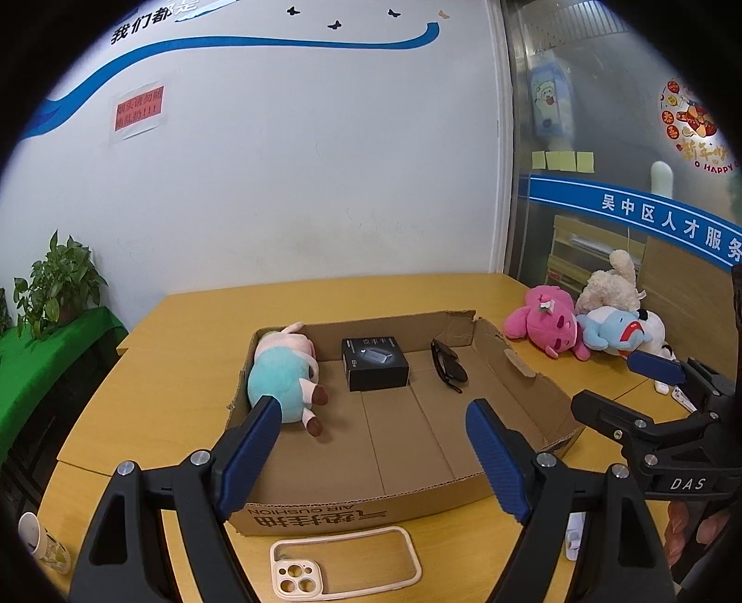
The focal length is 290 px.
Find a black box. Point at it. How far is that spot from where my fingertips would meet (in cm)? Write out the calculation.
Where the fingertips would meet: at (371, 395), depth ≈ 13.1 cm
Black box: at (374, 363), depth ≈ 45.8 cm
Forward = object depth - fingertip depth = 45.8 - 13.1 = 32.7 cm
Right of the fingertips ≈ 0.4 cm
Down from the fingertips ≈ 3.4 cm
Total distance = √(forward² + right² + down²) = √(32.7² + 0.4² + 3.4²) = 32.9 cm
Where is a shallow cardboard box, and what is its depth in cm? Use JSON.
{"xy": [393, 457], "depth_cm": 34.2}
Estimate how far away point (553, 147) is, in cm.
74.8
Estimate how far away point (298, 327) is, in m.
0.475
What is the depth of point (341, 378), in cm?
48.7
